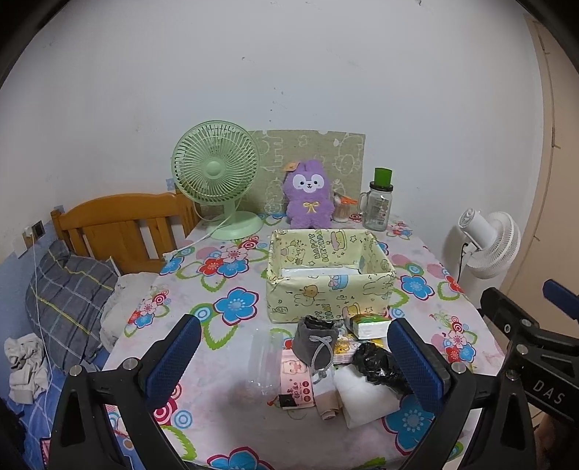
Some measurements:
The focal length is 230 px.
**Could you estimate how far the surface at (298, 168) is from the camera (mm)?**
675 mm

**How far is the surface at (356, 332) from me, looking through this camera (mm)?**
285 mm

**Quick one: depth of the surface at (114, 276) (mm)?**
764 mm

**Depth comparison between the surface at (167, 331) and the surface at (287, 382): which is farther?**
the surface at (167, 331)

